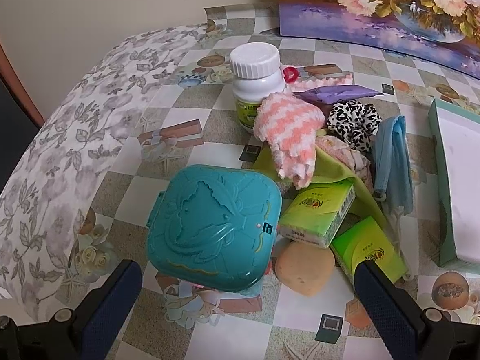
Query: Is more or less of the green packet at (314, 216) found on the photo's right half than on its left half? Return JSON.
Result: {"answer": "more"}
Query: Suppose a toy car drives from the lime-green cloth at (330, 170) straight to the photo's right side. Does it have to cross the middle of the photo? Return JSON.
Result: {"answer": "no"}
